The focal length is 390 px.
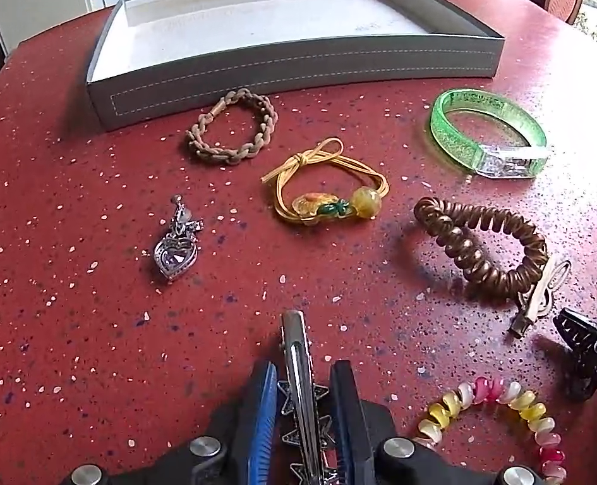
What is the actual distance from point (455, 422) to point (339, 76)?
209 millimetres

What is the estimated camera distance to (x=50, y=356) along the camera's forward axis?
0.133m

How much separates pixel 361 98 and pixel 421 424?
0.634 ft

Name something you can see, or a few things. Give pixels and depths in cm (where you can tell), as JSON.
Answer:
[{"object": "brown spiral hair tie", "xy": [482, 245]}, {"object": "silver star hair clip", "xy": [300, 397], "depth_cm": 11.4}, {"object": "red speckled counter", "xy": [47, 282], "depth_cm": 15.4}, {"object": "grey tray", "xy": [293, 77], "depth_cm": 22.8}]

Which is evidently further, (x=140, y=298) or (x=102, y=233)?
(x=102, y=233)

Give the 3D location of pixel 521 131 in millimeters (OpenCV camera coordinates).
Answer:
(143, -74, 216)

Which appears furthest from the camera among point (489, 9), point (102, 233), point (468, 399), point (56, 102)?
point (489, 9)

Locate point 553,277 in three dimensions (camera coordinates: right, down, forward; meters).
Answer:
(0.117, 0.014, 0.151)

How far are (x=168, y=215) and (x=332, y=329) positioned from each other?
0.303ft

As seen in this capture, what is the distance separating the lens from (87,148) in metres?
0.212

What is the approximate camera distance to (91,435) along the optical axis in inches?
4.49

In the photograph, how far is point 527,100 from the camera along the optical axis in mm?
249

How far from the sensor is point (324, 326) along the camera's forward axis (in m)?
0.141

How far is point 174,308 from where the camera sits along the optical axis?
0.146 meters

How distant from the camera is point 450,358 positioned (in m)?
0.131

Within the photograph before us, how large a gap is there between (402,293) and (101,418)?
0.409 ft

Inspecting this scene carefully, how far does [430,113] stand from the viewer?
8.89 inches

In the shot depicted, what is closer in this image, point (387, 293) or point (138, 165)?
point (387, 293)
